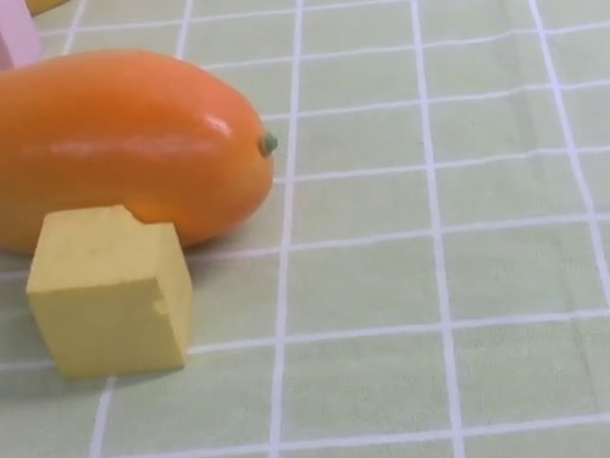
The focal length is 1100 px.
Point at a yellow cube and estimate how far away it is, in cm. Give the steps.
Location: (107, 291)
Endpoints: (100, 207), (117, 374)
Apparent span = √((117 - 100)² + (374 - 207)²) = 168 px
Physical span ≈ 4.5 cm
Depth = focal length · physical span / apparent span = 1100 · 4.5 / 168 = 29.5 cm
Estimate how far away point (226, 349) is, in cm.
30.8
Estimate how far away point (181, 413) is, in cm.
29.2
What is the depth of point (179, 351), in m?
0.301
